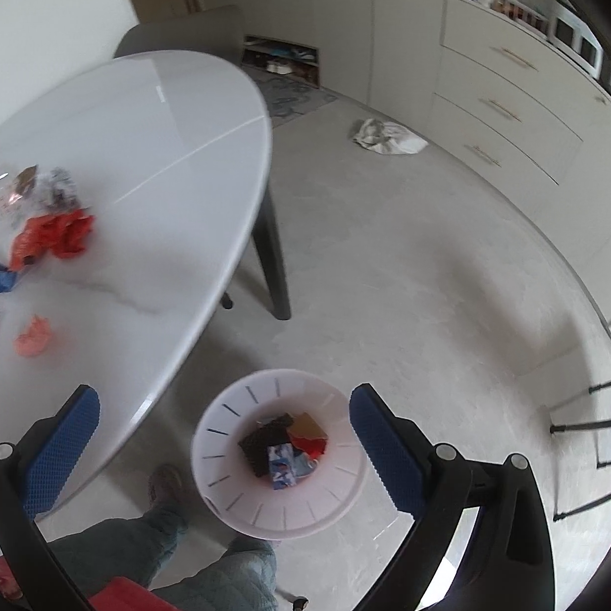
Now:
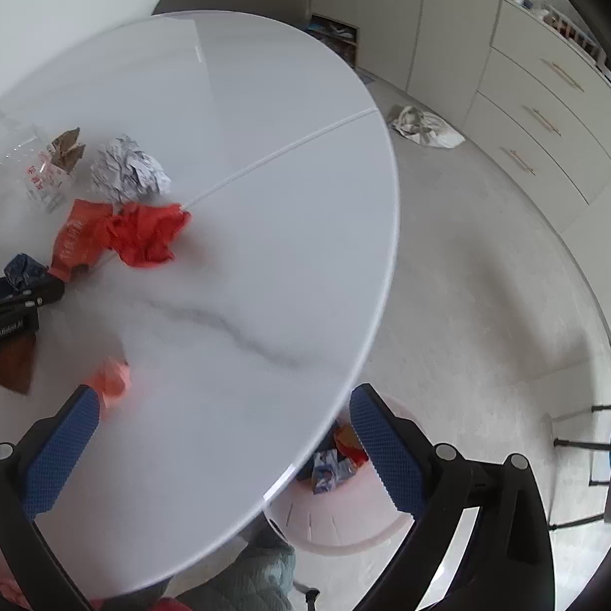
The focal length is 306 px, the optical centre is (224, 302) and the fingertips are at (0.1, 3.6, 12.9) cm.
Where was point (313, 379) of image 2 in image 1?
[168, 321]
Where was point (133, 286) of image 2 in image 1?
[60, 272]
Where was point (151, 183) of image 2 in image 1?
[73, 199]
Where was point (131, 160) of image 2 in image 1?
[59, 184]
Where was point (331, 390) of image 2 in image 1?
[180, 329]
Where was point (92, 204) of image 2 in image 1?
[36, 218]
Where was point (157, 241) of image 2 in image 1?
[72, 237]
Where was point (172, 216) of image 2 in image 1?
[80, 218]
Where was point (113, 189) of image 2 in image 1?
[48, 205]
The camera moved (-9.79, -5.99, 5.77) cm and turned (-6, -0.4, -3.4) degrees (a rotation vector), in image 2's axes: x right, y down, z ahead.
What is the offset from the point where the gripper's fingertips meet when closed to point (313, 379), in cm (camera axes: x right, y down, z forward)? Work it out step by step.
In image 1: (168, 321)
Lens distortion: small
With the camera's turn undone = (168, 321) rotated by (6, 0.4, 3.4) degrees = (170, 286)
Disparity in x = 170 - 313 = -143 px
Pixels from centre = 170 - 224 = -54 px
Depth = (focal length * move right - pixels from centre * move ahead) / disparity = (306 * (-9.79) - (-54) * 5.77) / (-143) = (-2995.74 - (-311.58)) / (-143) = -2684.16 / (-143) = 18.8 cm
Right of the camera ~ 5.8 cm
Down from the camera ~ 5.0 cm
From the fingertips = (right, down, depth) - fingertips = (5.8, 5.0, 18.8) - (0.1, 3.6, 12.9) = (5.7, 1.4, 5.9) cm
Between the fingers? no
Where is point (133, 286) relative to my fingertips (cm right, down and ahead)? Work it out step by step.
In image 1: (60, 272)
Lens distortion: too large to triangulate
Depth ~ 22.5 cm
Right of the camera ~ -6.9 cm
Down from the camera ~ -1.2 cm
From the fingertips = (right, down, depth) - fingertips = (-6.9, -1.2, 22.5) - (0.1, 3.6, 12.9) = (-7.0, -4.8, 9.6) cm
Between the fingers? no
